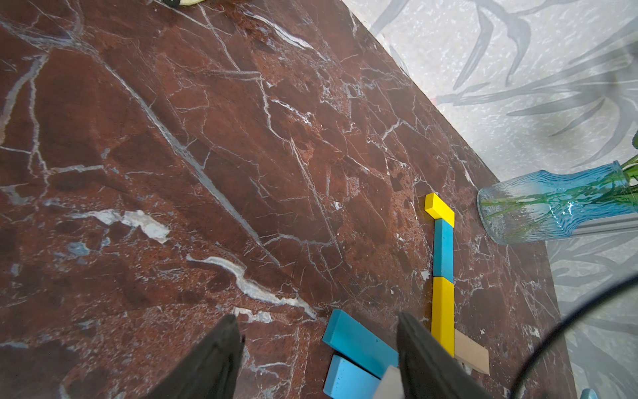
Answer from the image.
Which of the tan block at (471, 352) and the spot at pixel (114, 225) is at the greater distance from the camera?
The tan block at (471, 352) is further away.
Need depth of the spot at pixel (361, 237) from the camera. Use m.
0.278 meters or so.
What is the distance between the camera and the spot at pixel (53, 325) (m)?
Roughly 0.129 meters from the viewpoint.
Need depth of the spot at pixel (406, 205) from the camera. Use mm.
It's 347 millimeters away.
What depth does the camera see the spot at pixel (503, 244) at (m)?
Roughly 0.483 meters.
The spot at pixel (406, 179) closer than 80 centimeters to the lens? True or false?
true
